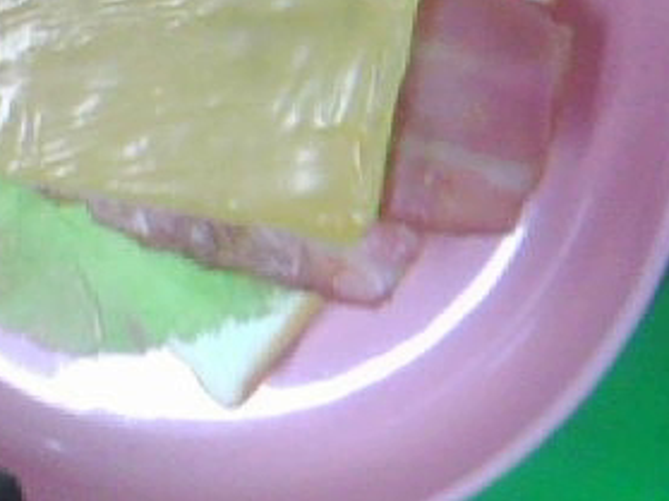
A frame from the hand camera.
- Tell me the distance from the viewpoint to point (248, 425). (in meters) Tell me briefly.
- In camera coordinates, point (248, 425) has a depth of 0.256 m.
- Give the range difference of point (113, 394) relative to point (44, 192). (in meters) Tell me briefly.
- Measured from the camera, point (113, 394) sits behind point (44, 192) by 0.035 m.
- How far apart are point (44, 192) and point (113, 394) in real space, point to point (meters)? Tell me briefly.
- A straight line from point (44, 192) to point (113, 394) would be 0.055 m long.
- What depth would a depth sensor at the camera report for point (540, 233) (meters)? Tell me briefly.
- In this image, the depth of point (540, 233) is roughly 0.232 m.
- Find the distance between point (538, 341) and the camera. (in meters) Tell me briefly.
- Relative to the camera, point (538, 341) sits at a depth of 0.228 m.
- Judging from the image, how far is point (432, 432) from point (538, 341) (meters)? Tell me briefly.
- Point (432, 432) and point (538, 341) are 0.029 m apart.
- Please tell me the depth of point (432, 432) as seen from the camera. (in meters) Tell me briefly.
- The range from the camera to point (432, 432) is 0.239 m.
